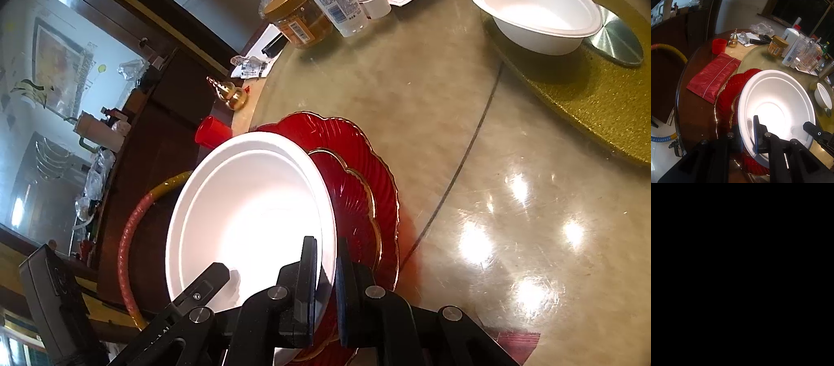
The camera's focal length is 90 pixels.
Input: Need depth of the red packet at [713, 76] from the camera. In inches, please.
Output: 8.3 inches
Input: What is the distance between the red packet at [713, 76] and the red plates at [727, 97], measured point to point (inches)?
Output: 4.3 inches
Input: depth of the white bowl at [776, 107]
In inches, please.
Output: 6.2 inches
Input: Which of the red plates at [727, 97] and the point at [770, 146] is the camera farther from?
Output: the red plates at [727, 97]
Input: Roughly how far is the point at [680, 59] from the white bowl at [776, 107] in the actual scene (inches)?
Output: 36.7 inches
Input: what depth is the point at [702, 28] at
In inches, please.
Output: 36.3 inches
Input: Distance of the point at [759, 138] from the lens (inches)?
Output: 2.9 inches
